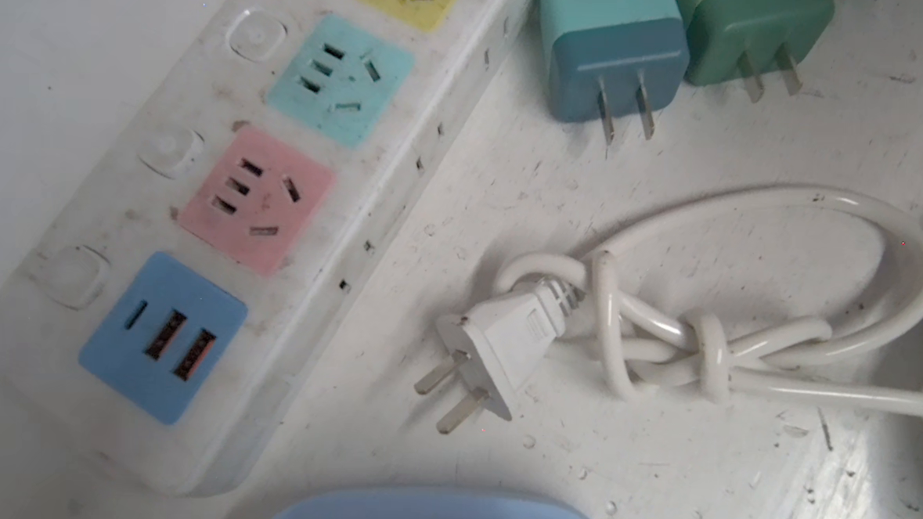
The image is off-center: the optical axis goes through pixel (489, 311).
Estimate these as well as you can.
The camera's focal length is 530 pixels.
Compute the position of the pale blue socket hub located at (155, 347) relative to the camera in cm. Axis convention: x right, y down, z forward.
(-8.8, 1.1, 13.9)
